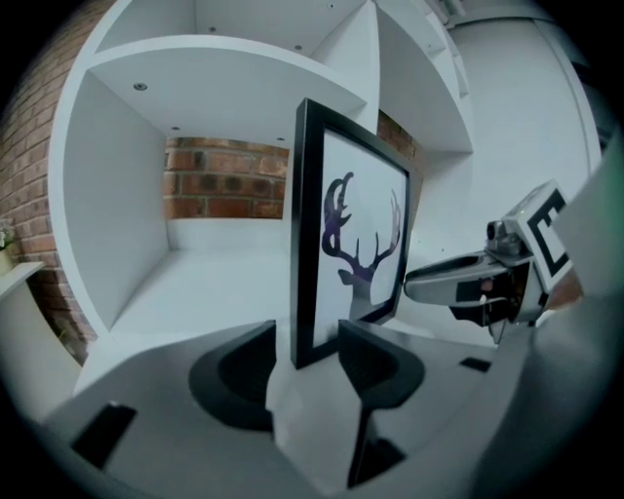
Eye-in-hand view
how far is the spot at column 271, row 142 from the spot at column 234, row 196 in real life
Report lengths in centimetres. 16.7 centimetres
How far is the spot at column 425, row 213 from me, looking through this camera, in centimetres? 61.6 centimetres
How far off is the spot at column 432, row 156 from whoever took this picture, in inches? 20.9 inches
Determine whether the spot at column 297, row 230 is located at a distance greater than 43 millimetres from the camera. Yes
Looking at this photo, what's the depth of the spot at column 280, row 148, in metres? 0.349 metres
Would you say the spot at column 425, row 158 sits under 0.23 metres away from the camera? No
